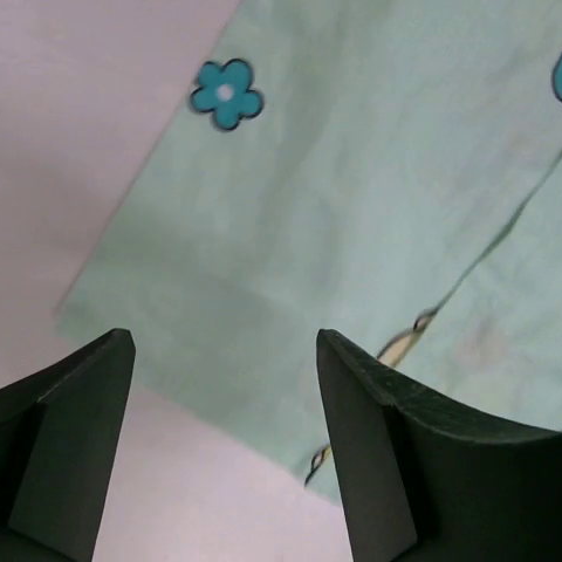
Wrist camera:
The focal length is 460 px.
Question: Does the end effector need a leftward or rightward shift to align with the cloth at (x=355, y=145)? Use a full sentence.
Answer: With respect to the fingers, the cloth at (x=355, y=145) is located on the right.

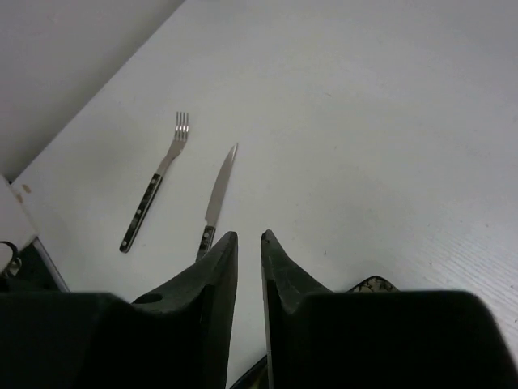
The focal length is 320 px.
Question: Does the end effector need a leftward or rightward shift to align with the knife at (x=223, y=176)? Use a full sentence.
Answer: With respect to the fingers, the knife at (x=223, y=176) is located on the left.

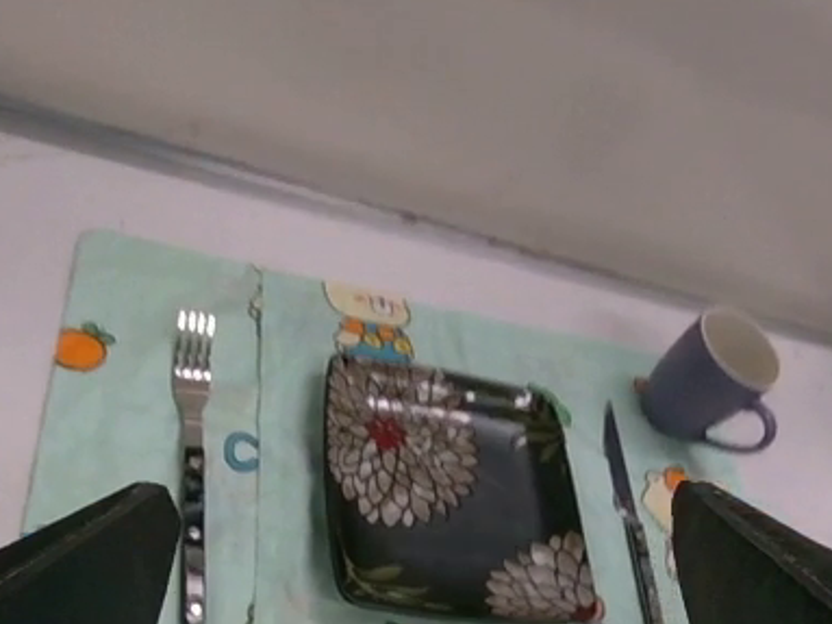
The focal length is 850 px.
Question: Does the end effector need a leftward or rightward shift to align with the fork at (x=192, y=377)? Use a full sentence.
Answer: With respect to the fingers, the fork at (x=192, y=377) is located on the left.

